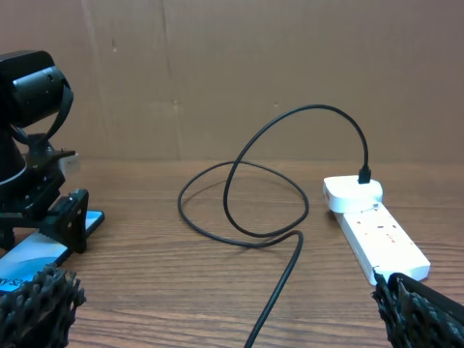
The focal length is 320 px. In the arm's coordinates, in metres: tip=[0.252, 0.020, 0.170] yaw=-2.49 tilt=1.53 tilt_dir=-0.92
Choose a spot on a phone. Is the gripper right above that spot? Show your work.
Phone: pixel (39, 251)
Spot straight below the gripper: below the picture
Gap right in the picture ~ -0.245 m
Gap up in the picture ~ 0.227 m
Picture right, in the arm's axes = (cos(yaw), sin(yaw)) = (cos(-2.49), sin(-2.49)) = (-0.795, -0.606)
Picture up, in the arm's axes = (-sin(yaw), cos(yaw)) = (0.606, -0.795)
Move = gap right * picture right + gap up * picture up = -0.245 * (-0.795, -0.606) + 0.227 * (0.606, -0.795) = (0.332, -0.032) m
New position = tip + move = (0.252, 0.020) + (0.332, -0.032) = (0.584, -0.012) m
Length of the move = sqrt(0.332**2 + (-0.032)**2) = 0.334 m
Lined up (within 0.02 m)? 0.334 >= 0.02, so no
